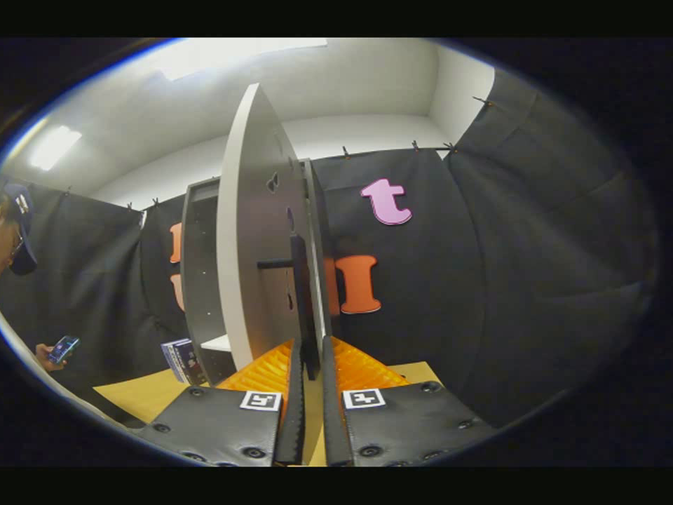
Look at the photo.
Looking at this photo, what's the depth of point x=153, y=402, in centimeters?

40.0 centimeters.

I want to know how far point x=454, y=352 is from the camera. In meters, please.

0.903 meters.

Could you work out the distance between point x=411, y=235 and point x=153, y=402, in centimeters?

130.8 centimeters.

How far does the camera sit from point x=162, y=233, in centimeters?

121.8 centimeters.

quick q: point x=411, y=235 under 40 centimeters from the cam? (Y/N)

N.

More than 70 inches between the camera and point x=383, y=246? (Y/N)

N.

